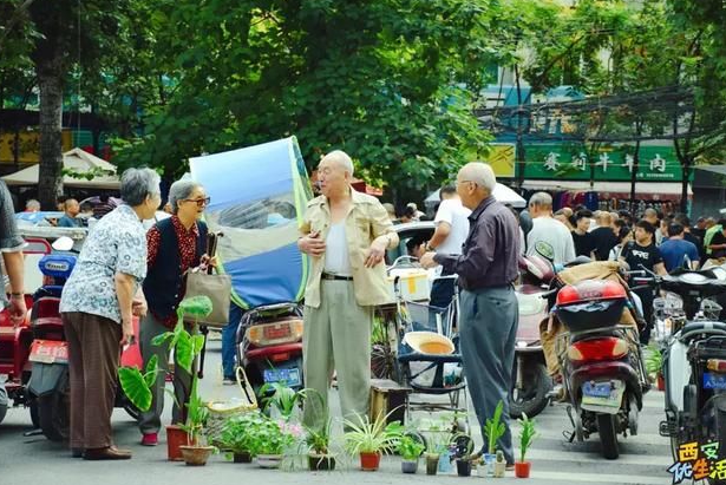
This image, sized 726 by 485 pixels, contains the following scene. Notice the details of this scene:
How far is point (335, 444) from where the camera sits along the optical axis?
50.4ft

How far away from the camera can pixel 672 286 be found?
51.8 feet

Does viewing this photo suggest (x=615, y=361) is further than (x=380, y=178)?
No

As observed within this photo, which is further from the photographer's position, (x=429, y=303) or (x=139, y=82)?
(x=139, y=82)

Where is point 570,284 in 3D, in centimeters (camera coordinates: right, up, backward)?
(146, -30, -1658)

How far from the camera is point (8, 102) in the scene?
72500 mm

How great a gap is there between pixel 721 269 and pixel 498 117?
4963 centimetres

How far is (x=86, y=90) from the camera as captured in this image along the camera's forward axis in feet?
197

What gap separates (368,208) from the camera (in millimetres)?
15468

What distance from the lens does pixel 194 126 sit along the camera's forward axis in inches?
1462

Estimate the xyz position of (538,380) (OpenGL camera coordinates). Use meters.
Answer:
(1.44, -1.13, -19.33)

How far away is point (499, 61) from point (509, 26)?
2062mm

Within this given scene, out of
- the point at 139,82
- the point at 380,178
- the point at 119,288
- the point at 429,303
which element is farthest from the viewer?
the point at 139,82

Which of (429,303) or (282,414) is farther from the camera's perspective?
(429,303)

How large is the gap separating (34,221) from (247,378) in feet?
38.5

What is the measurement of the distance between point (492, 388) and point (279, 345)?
319cm

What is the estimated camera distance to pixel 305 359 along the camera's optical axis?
15599mm

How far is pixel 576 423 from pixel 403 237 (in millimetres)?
9386

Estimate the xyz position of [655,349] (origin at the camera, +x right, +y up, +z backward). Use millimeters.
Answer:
(3158, -1159, -25410)

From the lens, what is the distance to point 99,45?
46.3 m

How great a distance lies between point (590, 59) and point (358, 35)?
104 feet

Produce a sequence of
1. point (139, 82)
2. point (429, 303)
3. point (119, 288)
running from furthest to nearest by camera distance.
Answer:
point (139, 82) → point (429, 303) → point (119, 288)

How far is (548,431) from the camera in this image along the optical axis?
18.8 metres
